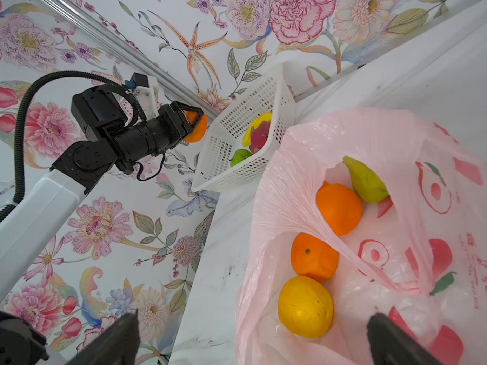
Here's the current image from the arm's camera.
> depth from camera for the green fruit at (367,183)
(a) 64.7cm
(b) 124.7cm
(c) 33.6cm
c
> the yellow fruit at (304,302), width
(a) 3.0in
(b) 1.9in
a
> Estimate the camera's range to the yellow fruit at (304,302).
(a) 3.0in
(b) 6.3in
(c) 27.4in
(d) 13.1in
d
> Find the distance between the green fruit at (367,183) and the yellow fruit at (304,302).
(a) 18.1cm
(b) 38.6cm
a
